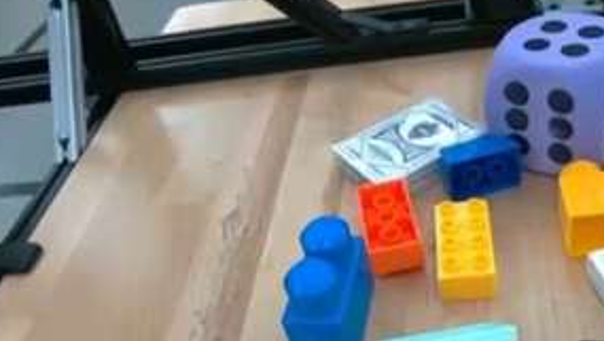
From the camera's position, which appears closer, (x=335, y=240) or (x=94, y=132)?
(x=335, y=240)

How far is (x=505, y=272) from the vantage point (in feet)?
1.25

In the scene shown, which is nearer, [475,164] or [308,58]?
[475,164]

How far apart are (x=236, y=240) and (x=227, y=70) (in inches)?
9.17

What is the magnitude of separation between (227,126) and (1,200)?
6.033 feet

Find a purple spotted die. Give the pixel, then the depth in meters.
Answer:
(564, 85), 0.395 meters

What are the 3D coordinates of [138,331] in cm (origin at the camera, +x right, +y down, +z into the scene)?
(-9.6, 9.6, 41.7)

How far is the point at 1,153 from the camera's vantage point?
2470 millimetres

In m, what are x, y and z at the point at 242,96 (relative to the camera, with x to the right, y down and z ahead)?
(-0.049, -0.063, 0.626)

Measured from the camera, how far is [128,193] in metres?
0.54

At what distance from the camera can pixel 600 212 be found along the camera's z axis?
0.36m

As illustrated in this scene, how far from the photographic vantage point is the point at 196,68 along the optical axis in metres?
0.66

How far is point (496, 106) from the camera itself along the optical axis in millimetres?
432

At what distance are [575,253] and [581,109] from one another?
87 millimetres

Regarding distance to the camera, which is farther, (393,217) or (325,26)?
(325,26)

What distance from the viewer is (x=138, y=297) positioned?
44.2 cm

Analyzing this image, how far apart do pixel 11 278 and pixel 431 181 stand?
29.1 cm

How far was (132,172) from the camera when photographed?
0.56m
